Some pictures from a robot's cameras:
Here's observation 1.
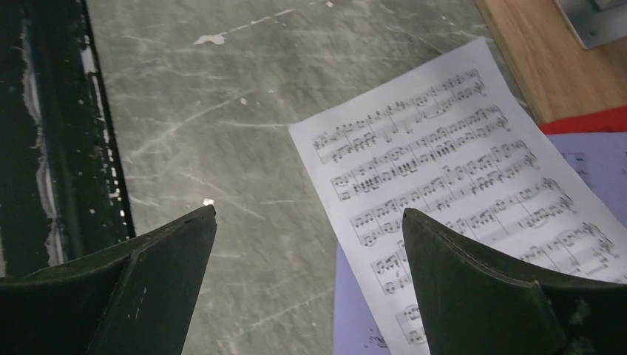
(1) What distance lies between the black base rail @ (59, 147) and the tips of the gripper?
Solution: 31.0cm
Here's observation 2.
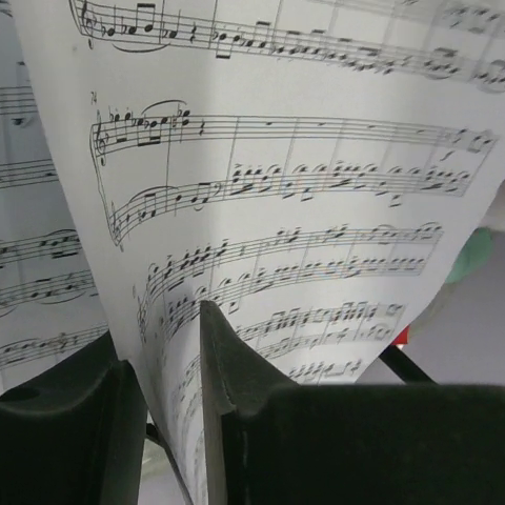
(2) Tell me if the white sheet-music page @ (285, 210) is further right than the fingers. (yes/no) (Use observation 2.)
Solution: yes
